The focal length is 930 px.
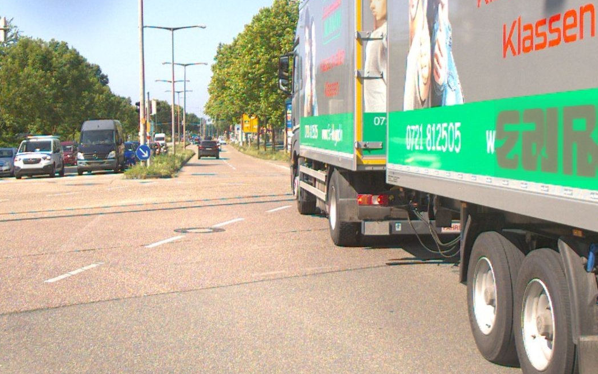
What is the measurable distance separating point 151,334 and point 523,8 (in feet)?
12.4

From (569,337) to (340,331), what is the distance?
2.38 meters

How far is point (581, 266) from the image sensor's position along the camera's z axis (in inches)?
204

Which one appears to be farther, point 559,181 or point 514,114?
point 514,114

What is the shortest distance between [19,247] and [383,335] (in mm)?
7483

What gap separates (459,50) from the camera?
6.94 meters

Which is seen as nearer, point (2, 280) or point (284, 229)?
point (2, 280)

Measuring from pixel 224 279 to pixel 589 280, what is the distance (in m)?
5.73

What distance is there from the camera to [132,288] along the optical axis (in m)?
9.65

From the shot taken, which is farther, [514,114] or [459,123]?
[459,123]

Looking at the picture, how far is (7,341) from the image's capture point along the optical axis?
7159mm

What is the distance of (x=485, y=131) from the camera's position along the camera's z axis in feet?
20.9

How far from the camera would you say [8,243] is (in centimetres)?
1361

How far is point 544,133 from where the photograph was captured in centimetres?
535

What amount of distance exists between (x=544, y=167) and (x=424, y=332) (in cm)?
241

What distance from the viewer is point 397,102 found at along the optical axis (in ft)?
29.2

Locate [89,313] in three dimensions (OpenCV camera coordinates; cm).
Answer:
(-190, 110, 834)

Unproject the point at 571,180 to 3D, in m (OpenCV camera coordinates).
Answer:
(1.43, -0.03, 5.01)

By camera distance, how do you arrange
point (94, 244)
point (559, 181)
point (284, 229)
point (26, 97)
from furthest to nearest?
1. point (26, 97)
2. point (284, 229)
3. point (94, 244)
4. point (559, 181)

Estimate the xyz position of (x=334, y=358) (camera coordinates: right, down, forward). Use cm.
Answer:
(24, 112, 646)

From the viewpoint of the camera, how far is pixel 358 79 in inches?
417

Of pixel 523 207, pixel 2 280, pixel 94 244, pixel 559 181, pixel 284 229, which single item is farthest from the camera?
pixel 284 229

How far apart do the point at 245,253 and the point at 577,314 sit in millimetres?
7296
